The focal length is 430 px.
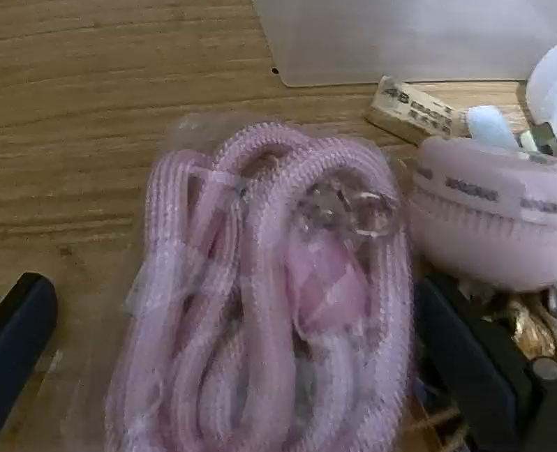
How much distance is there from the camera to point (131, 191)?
13.7 cm

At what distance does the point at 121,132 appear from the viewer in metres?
0.147

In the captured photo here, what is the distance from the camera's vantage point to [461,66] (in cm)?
19.5

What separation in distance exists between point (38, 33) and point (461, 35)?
7.94 inches

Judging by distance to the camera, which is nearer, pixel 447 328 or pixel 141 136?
pixel 447 328

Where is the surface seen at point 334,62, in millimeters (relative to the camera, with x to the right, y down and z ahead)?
(25, -68, 170)

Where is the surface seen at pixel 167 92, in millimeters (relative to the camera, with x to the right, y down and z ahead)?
(-44, -53, 161)

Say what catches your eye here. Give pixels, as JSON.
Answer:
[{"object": "pink round case", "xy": [500, 220]}, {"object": "clear plastic bag", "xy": [263, 325]}]

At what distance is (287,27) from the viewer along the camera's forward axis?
15.6cm

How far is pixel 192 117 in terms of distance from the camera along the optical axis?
0.515ft

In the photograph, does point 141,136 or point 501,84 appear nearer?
point 141,136

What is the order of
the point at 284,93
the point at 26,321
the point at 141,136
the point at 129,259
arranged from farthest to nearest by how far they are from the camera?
the point at 284,93 > the point at 141,136 > the point at 129,259 > the point at 26,321

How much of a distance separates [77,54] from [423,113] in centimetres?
15.4

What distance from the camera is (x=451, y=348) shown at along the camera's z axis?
93 mm

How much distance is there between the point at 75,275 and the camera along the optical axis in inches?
4.68

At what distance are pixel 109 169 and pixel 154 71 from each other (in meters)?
0.053

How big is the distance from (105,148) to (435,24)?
0.146m

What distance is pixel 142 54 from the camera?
16.9 cm
